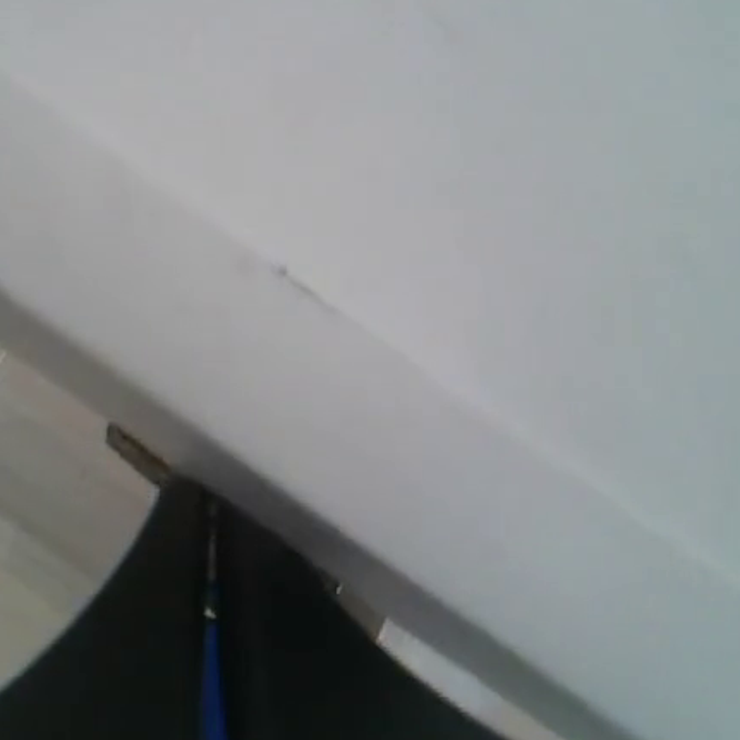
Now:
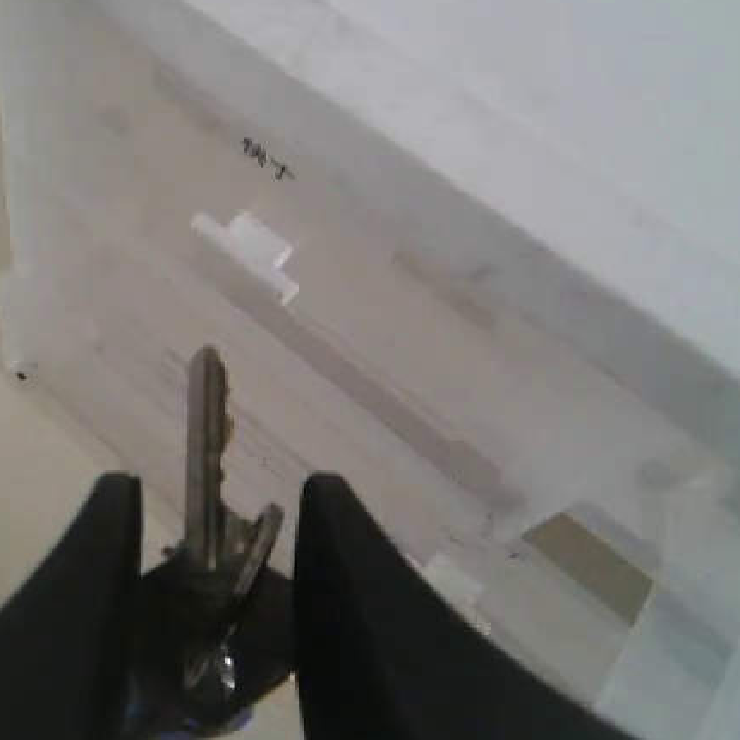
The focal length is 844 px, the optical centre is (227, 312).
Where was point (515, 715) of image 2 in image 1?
on the gripper
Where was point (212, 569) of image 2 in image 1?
moved
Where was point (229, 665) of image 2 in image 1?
moved
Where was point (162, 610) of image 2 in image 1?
moved
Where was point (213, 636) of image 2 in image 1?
moved
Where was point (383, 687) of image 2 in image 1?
on the gripper
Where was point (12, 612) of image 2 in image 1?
on the gripper
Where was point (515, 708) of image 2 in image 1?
on the gripper
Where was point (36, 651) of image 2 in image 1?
on the gripper
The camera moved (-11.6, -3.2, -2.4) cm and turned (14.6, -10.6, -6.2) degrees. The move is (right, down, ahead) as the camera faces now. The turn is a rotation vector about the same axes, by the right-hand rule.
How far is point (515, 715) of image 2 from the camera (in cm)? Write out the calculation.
Same point in image 1: it moves with the camera, so can't triangulate
Depth ≈ 6.6 cm
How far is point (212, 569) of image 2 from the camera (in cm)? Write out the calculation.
Same point in image 1: it moved, so can't triangulate
Depth ≈ 11.5 cm
